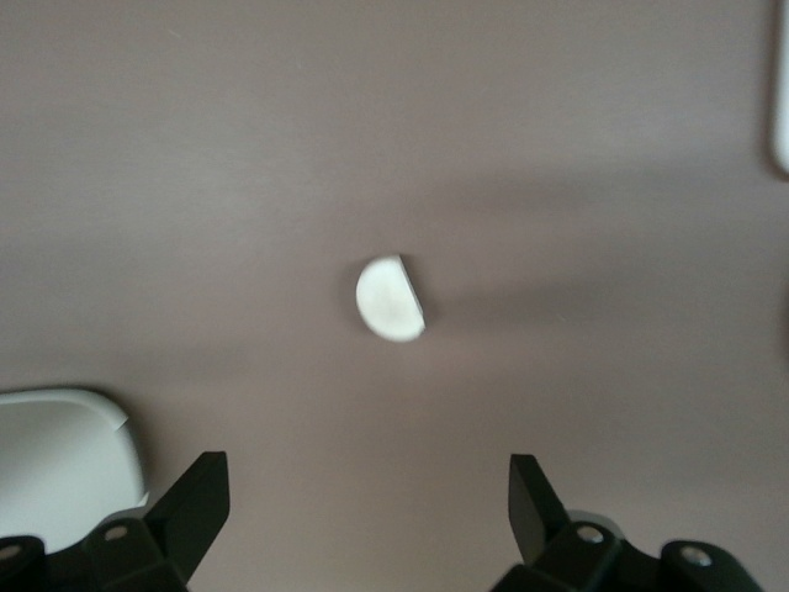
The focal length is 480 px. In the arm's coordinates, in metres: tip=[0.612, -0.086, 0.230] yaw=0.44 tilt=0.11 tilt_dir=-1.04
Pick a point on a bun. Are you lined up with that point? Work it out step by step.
Bun: pixel (390, 300)
Where the gripper would land: (382, 332)
Offset right in the picture ≈ 0.006 m
Offset up in the picture ≈ 0.025 m
Picture right, in the arm's axes = (cos(yaw), sin(yaw)) = (cos(0.44), sin(0.44)) = (0.905, 0.426)
Picture up, in the arm's axes = (-sin(yaw), cos(yaw)) = (-0.426, 0.905)
Move = offset right × picture right + offset up × picture up = 0.006 × (0.905, 0.426) + 0.025 × (-0.426, 0.905) = (-0.005, 0.025) m
New position = tip + move = (0.612, -0.086) + (-0.005, 0.025) = (0.607, -0.061) m
Distance to move = √((-0.005)² + 0.025²) = 0.025 m
Lined up (within 0.02 m)? 0.025 ≥ 0.02, so no
